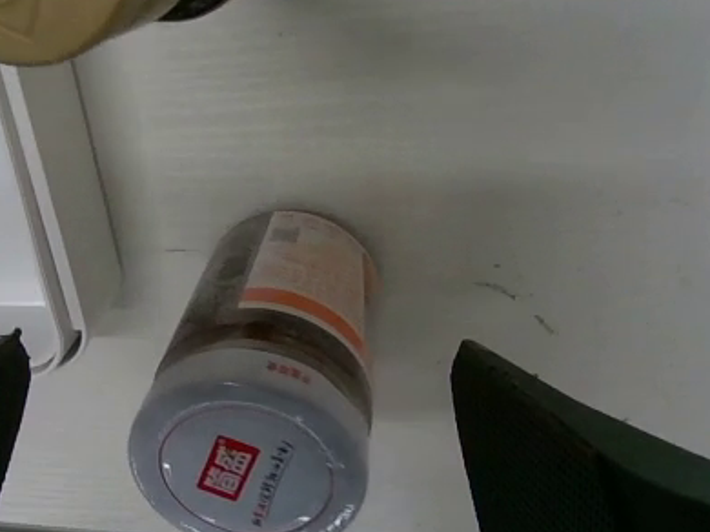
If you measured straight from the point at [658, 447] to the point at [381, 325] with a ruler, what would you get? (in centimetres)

about 16.9 centimetres

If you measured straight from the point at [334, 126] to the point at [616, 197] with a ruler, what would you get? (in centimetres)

about 9.1 centimetres

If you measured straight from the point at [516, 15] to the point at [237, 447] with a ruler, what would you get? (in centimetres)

about 14.1 centimetres

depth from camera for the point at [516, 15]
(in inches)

about 8.2 inches

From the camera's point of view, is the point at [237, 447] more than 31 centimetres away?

nope

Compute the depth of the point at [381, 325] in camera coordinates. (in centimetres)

about 26.2 centimetres

